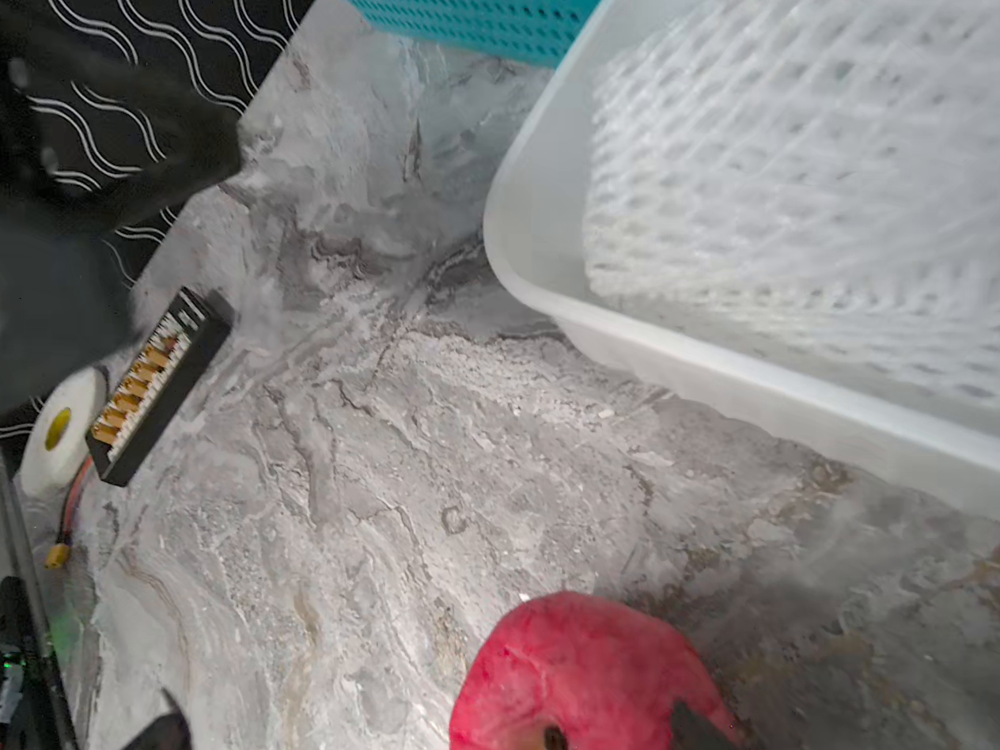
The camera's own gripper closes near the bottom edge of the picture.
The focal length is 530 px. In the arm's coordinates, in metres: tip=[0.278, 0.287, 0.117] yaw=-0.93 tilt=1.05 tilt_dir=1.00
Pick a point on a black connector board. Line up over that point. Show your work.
Black connector board: pixel (184, 342)
Spot straight below the gripper: (528, 748)
Gap right in the picture ~ -0.266 m
Gap up in the picture ~ 0.242 m
Picture right, in the arm's axes = (cos(yaw), sin(yaw)) = (cos(-0.93), sin(-0.93)) = (0.598, -0.802)
Picture up, in the arm's axes = (-sin(yaw), cos(yaw)) = (0.802, 0.598)
Move = gap right * picture right + gap up * picture up = -0.266 * (0.598, -0.802) + 0.242 * (0.802, 0.598) = (0.035, 0.358) m
Target = tip + move = (0.278, 0.287) + (0.035, 0.358) = (0.313, 0.645) m
Length of the move = sqrt(0.035**2 + 0.358**2) = 0.360 m
Lined up before moving (within 0.02 m)? 0.360 >= 0.02, so no
